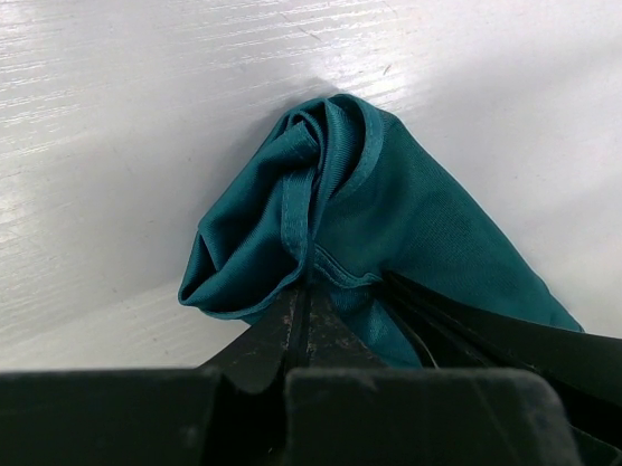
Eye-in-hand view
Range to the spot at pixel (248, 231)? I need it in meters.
I'd say 0.14m.

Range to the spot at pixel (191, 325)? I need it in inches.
7in or so.

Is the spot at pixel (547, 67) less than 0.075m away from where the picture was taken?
no

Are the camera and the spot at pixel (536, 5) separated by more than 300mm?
no

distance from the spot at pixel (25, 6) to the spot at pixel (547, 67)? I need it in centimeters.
~18cm

